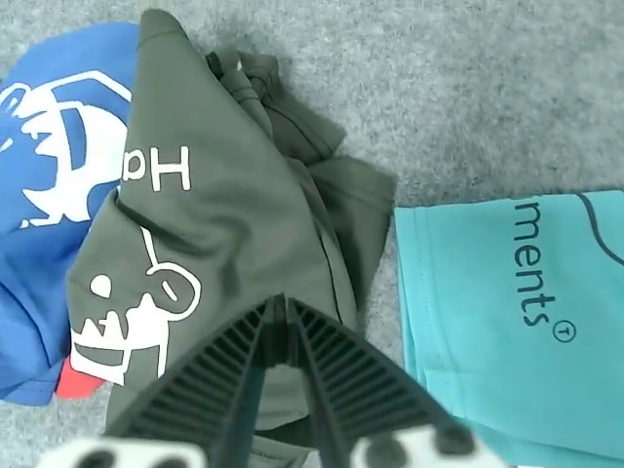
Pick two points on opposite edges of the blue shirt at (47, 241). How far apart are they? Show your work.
True size: about 20.7 cm
Edges: (29, 403), (72, 32)
Size in the image = sqrt((72 - 29)^2 + (403 - 32)^2) = 373 px
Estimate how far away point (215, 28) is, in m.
0.274
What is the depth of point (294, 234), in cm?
21.0
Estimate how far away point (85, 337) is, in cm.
21.4
